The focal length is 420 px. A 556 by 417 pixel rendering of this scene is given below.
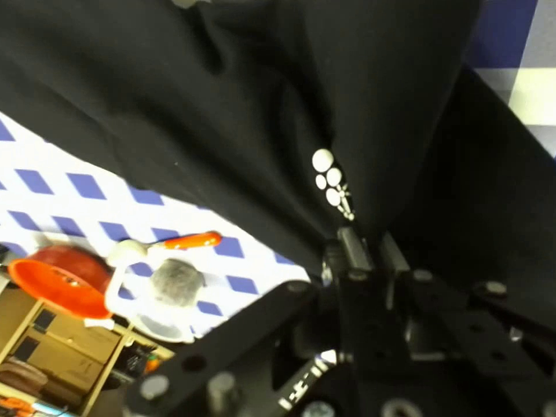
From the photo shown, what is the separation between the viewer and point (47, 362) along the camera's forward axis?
5.137ft

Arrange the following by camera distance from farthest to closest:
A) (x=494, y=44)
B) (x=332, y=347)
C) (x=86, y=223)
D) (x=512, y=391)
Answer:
(x=86, y=223) → (x=494, y=44) → (x=332, y=347) → (x=512, y=391)

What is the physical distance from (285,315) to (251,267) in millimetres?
457

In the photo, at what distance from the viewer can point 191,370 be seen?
0.089 m

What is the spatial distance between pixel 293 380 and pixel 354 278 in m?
0.034

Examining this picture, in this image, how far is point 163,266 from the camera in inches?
23.33

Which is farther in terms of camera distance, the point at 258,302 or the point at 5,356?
the point at 5,356

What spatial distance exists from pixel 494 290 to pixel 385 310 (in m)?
0.038

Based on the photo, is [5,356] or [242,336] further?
[5,356]

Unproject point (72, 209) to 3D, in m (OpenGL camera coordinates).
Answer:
(-0.274, -0.001, -0.573)

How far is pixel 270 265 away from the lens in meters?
0.541

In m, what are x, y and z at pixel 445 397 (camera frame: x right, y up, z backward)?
(0.034, -0.038, -0.085)

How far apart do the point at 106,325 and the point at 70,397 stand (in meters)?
0.274

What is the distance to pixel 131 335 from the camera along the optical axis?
176.5 centimetres

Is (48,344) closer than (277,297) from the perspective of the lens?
No

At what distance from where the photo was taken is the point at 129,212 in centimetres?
53.9

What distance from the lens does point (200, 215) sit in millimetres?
501

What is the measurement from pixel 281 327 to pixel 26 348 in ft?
5.826

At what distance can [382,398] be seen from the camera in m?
0.074

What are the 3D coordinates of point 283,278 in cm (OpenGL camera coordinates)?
(0.7, -9.2, -55.8)

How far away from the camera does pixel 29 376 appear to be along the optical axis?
1.514 m

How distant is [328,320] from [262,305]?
0.070 ft

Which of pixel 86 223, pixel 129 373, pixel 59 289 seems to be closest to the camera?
pixel 86 223
